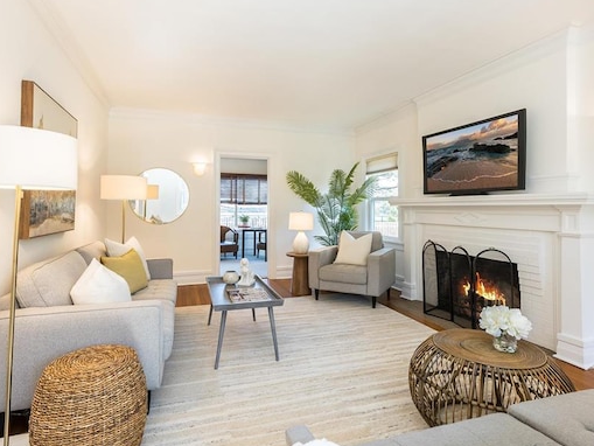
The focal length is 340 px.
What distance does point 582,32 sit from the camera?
2721mm

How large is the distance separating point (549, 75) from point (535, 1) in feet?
2.59

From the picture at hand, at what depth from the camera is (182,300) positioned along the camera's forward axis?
4.45 metres

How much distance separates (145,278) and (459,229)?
10.9 ft

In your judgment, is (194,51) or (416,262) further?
(416,262)

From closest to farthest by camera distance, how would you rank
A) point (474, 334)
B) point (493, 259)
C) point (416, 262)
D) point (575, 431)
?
point (575, 431), point (474, 334), point (493, 259), point (416, 262)

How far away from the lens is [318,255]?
14.7 ft

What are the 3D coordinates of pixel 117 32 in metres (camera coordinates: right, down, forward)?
(-1.50, -1.60, 2.79)

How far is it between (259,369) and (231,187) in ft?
24.6

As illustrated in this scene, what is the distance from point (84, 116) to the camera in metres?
3.66

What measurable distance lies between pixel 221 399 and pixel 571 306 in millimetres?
2786

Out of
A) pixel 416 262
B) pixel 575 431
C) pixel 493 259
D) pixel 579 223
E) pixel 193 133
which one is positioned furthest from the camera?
pixel 193 133

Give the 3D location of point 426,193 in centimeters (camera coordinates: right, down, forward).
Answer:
(161, -37, 421)

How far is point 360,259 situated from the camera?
14.5 ft

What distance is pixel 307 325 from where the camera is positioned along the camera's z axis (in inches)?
139

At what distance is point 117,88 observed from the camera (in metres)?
4.06

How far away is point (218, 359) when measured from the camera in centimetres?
261

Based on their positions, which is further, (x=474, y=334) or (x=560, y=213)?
(x=560, y=213)

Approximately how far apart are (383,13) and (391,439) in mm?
2687

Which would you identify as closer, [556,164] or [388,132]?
[556,164]

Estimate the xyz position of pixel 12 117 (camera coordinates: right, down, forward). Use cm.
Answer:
(-176, -65, 206)

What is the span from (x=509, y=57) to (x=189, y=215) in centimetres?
452

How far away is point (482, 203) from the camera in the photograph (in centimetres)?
340
